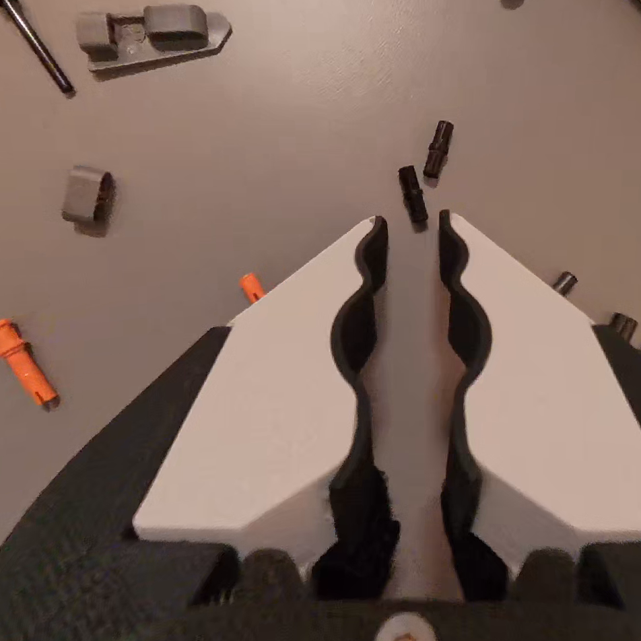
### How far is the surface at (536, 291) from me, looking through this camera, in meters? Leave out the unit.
0.097

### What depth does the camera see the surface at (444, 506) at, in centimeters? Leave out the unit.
16.0

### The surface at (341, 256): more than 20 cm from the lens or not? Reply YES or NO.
NO

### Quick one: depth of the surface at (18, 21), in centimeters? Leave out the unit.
15.3

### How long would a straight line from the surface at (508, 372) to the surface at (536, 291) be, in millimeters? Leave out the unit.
23

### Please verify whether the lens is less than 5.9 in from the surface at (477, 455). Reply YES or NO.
YES

